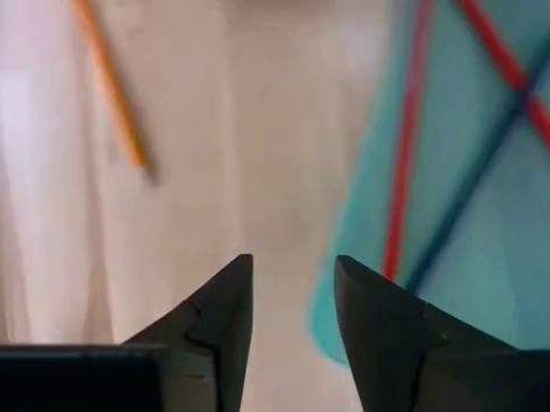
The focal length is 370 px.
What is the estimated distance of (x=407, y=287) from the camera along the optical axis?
0.684 ft

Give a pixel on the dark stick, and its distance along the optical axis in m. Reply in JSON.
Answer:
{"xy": [487, 150], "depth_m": 0.201}

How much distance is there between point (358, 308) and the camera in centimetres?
8.6

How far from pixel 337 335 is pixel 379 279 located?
139 mm

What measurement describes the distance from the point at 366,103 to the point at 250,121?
0.215 ft

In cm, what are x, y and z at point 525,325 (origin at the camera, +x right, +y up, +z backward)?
(13.7, -6.5, -20.4)

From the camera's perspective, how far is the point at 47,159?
8.96 inches

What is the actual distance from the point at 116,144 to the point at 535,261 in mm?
247

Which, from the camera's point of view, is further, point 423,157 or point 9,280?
point 9,280

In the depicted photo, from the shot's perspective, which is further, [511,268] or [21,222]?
[21,222]

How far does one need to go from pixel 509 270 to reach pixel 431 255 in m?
0.042

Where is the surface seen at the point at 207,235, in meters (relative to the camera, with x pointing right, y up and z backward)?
(-0.040, -0.017, -0.219)

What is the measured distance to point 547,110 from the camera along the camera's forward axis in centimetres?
19.7

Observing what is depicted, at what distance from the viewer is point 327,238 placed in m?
0.212

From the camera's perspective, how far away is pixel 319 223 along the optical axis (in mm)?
212

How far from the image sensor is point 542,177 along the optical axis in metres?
0.199

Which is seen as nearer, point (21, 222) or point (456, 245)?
point (456, 245)

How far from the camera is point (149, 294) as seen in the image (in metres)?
0.225
